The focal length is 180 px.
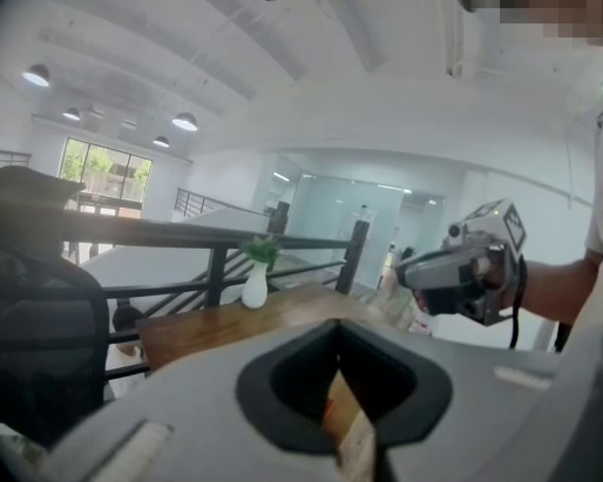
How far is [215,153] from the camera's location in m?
4.558

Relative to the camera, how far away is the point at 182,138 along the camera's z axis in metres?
5.028

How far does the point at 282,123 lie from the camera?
3.018m

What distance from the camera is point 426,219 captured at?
11.893ft

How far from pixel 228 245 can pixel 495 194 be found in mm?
2375

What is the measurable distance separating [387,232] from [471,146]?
2.644 metres

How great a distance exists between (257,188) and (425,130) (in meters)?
3.194

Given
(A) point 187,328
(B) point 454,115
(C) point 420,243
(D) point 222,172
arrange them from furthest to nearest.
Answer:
1. (D) point 222,172
2. (C) point 420,243
3. (B) point 454,115
4. (A) point 187,328

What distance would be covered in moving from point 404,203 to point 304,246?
12.751 ft

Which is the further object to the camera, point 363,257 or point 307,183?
point 307,183

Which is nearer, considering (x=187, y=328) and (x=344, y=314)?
(x=187, y=328)

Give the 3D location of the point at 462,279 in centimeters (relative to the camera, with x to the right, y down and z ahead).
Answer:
(16.0, 4.1, 13.2)

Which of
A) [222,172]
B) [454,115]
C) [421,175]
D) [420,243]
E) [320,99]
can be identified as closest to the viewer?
[454,115]

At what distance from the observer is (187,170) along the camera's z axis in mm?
5807

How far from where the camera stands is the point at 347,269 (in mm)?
2072

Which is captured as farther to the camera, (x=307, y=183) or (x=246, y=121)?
(x=307, y=183)

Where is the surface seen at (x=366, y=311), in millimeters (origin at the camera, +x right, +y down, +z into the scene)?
(373, 422, 961)

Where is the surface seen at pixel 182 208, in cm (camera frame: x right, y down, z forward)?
(-416.9, -109.5, 571.1)

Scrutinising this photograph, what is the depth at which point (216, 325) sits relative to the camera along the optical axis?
0.569 metres

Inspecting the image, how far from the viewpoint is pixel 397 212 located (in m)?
3.629

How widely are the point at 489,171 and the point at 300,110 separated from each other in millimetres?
3052

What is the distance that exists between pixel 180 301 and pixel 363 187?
419.8 centimetres

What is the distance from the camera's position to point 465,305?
0.161 metres
